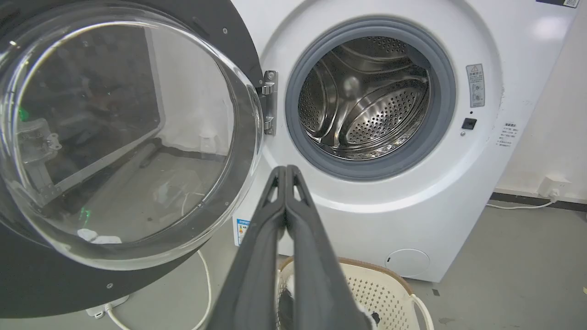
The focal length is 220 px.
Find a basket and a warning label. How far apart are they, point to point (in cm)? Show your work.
Basket: at (382, 291), depth ≈ 51.8 cm
Warning label: at (473, 69), depth ≈ 39.2 cm
Difference in the image plane ≈ 49.0 cm
Depth difference = 51.8 − 39.2 = 12.6 cm
Straight-line distance = √(difference in the image plane² + depth difference²) = √(49.0² + 12.6²) = 50.6 cm
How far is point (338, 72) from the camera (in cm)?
77.7
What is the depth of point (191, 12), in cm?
27.5
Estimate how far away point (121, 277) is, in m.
0.311
